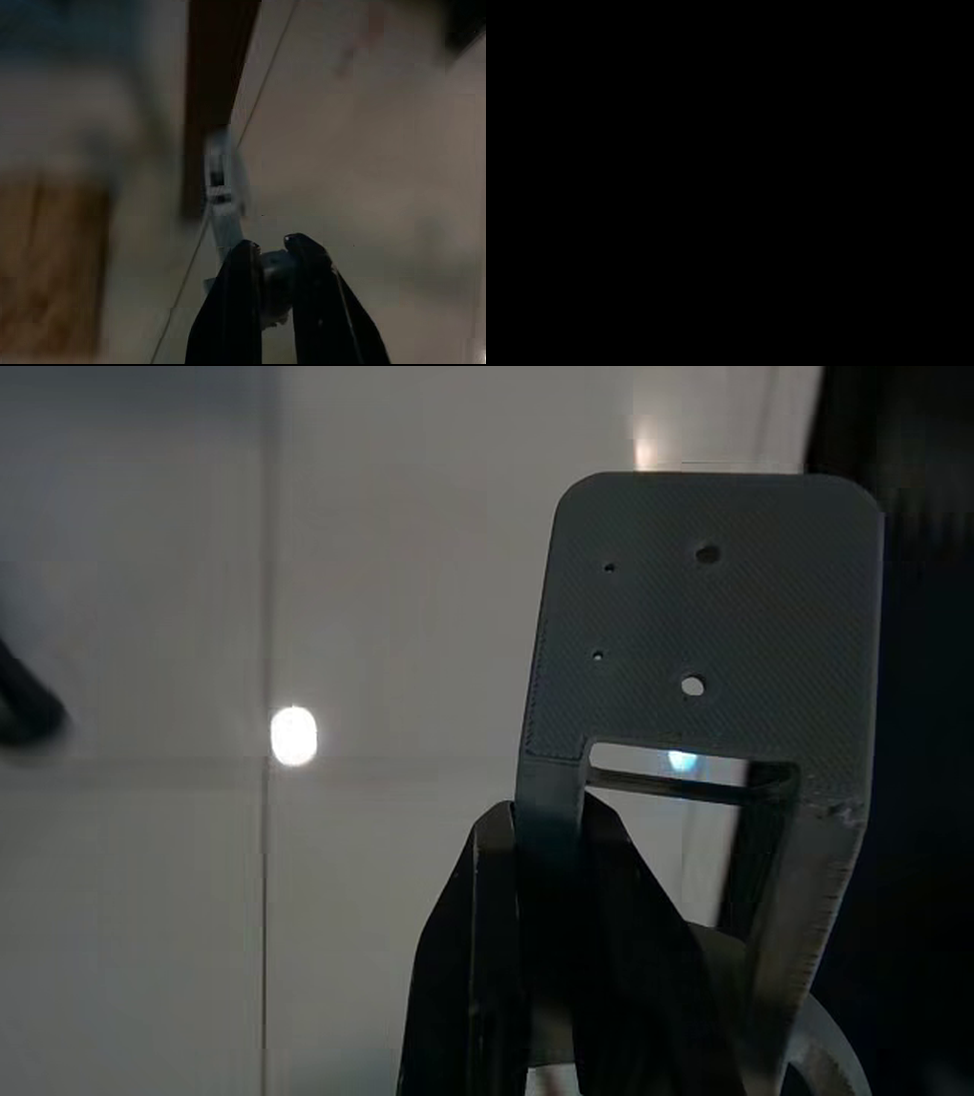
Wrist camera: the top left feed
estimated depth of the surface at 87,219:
82 cm
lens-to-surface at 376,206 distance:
92 cm
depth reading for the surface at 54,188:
83 cm
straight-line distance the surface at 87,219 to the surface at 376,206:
65 cm
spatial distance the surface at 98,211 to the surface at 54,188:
11 cm
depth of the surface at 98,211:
83 cm
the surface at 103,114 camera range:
90 cm
